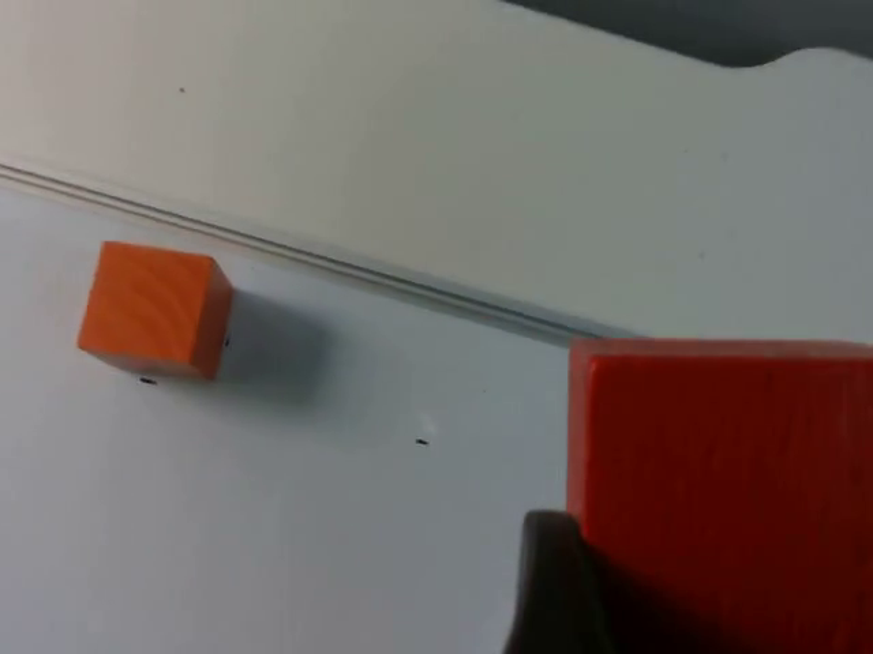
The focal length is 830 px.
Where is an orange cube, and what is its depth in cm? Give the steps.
Position in the image: (158, 303)
Edge pixels: (89, 299), (226, 324)
Size in the image = √((226 − 89)² + (324 − 299)²) = 139 px
True size ≈ 6.2 cm
Distance from the camera = focal length × true size ÷ size in the image = 830 × 6.2 ÷ 139 = 37.0 cm
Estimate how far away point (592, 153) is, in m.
0.436
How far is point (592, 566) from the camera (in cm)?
10.6
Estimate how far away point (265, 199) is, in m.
0.429
